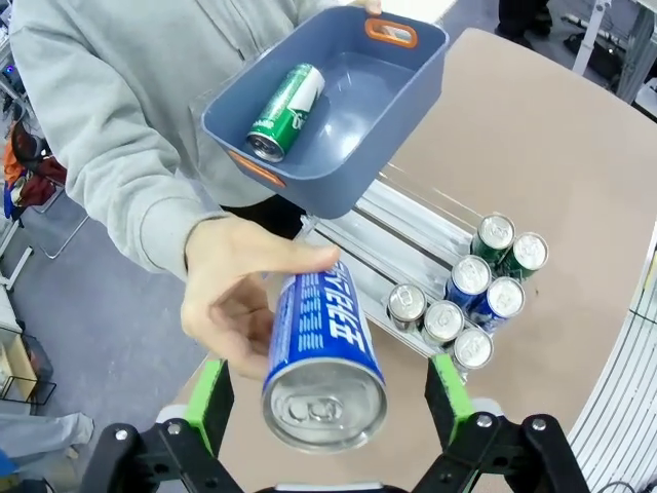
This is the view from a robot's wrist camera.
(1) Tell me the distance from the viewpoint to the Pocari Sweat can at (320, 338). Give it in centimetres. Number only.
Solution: 15.3
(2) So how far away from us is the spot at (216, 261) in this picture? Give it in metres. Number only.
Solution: 0.232
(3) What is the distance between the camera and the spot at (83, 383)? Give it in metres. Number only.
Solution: 1.612
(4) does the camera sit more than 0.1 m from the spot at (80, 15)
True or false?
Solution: True
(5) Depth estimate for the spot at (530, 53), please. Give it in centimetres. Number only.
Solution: 73.3
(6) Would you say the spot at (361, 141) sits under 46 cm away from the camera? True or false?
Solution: True
